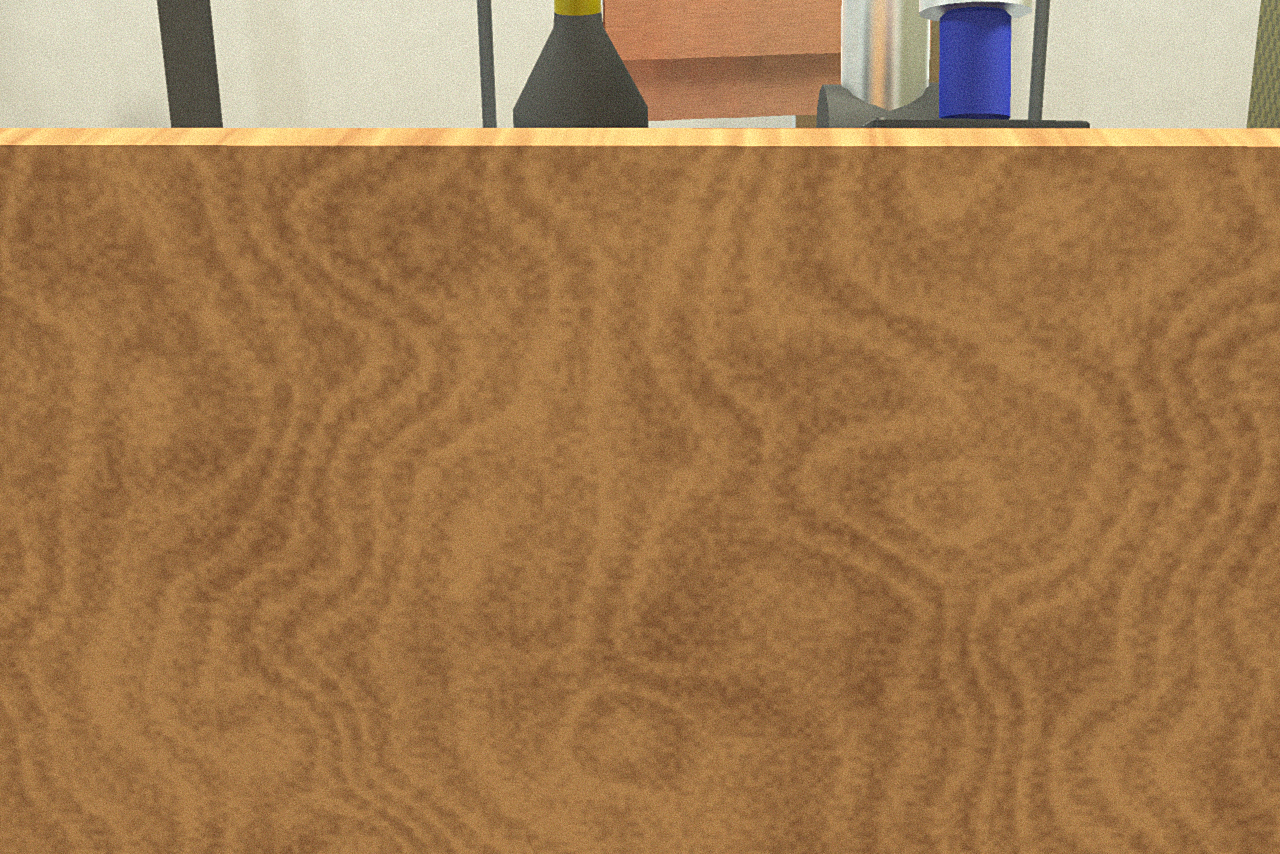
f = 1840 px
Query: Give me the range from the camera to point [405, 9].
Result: 4.08 metres.
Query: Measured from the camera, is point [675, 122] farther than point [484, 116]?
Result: Yes.
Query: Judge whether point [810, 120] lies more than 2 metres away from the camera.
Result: Yes.
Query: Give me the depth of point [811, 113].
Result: 1.66 metres.
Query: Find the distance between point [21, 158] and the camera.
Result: 0.51 metres.
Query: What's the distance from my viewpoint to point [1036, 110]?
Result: 1.66 metres.
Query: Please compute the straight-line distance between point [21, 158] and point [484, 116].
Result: 1.12 metres.
